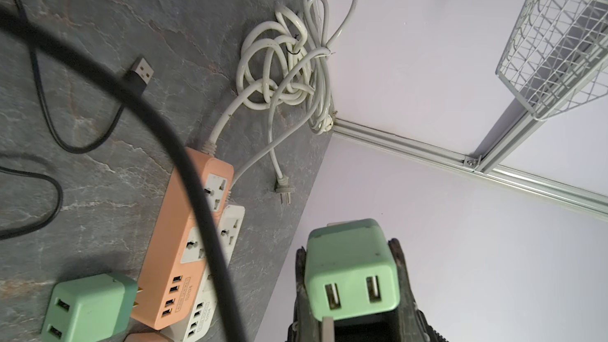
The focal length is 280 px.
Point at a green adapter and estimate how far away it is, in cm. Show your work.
Position in the image: (350, 264)
Opposite edges: (342, 223), (357, 316)
Apparent span = √((357 - 342)² + (316 - 223)²) = 94 px
Actual span ≈ 3.9 cm
Distance from the camera = focal length × actual span / apparent span = 280 × 3.9 / 94 = 11.6 cm
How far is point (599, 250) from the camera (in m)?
0.666
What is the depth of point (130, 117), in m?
0.202
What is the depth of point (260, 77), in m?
0.336
